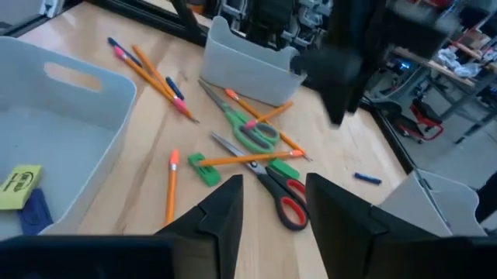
Input: If the camera turned toward the blue eraser located at (35, 217) and badly overshot, from which edge of the view would the blue eraser located at (35, 217) leave, right or left?
Output: right
Input: If a scanner bar swept this photo starting at its right side, which would it pass over later, the orange pencil located at (251, 124) or the yellow eraser located at (18, 186)?
Output: the yellow eraser
Input: If the arm on the image's left takes whichever of the two is further left, which does it take, the yellow eraser located at (18, 186) or the orange pencil located at (251, 124)?
Output: the yellow eraser
Input: A horizontal line sweeps up the photo from the bottom edge. Which of the orange pencil located at (251, 124) or the yellow eraser located at (18, 186) does it touch first?
Output: the yellow eraser
Input: If the gripper traveled in a straight line from the camera to each object, which trip would be shorter, the blue eraser located at (35, 217) or the orange pencil located at (251, 124)?
Output: the blue eraser
Input: A horizontal line sweeps up the photo from the bottom edge. Which of the blue eraser located at (35, 217) or the orange pencil located at (251, 124) does it touch first?
Output: the blue eraser
